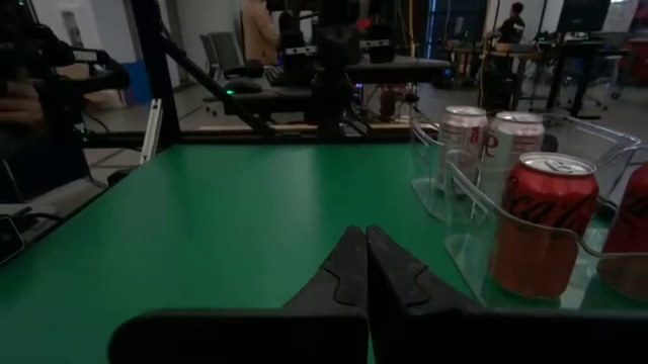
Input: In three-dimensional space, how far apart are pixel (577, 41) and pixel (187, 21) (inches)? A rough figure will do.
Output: That's roughly 208 inches.
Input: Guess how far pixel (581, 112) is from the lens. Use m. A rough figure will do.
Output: 4.06 meters from the camera.
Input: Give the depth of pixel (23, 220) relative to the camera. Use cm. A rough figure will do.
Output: I'd say 40 centimeters.
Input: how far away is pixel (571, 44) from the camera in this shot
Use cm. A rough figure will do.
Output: Approximately 361 centimeters.
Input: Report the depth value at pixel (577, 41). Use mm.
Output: I'd say 3621 millimeters.
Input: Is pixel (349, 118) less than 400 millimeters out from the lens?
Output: Nope
